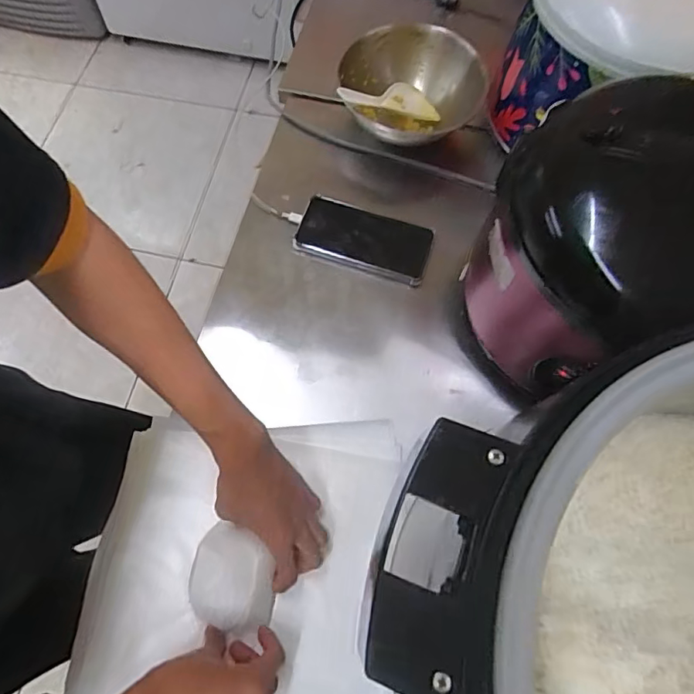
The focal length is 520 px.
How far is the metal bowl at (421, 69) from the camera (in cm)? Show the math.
Endpoints: (338, 84), (489, 84)
Actual size ≈ 20.2 cm
Size in the image = 489 − 338 = 151 px
Depth = focal length × actual size ÷ size in the image = 520 × 20.2 ÷ 151 = 69.6 cm
